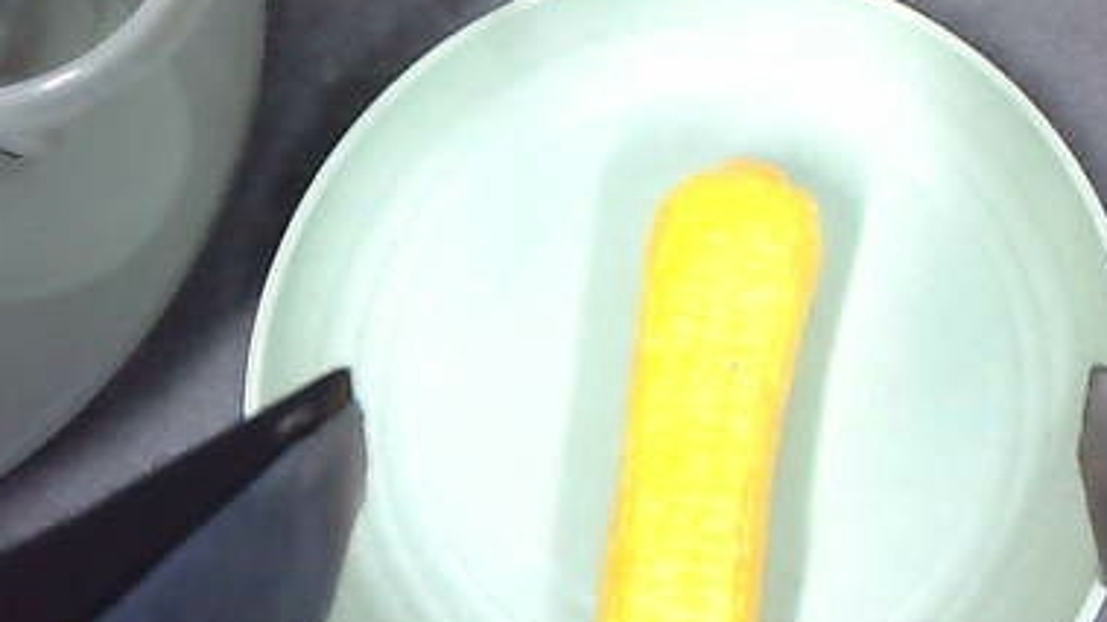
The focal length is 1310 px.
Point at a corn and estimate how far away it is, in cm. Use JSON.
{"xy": [731, 284], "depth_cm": 28.4}
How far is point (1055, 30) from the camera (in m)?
0.341
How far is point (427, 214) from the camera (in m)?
0.327
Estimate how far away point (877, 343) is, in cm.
31.5
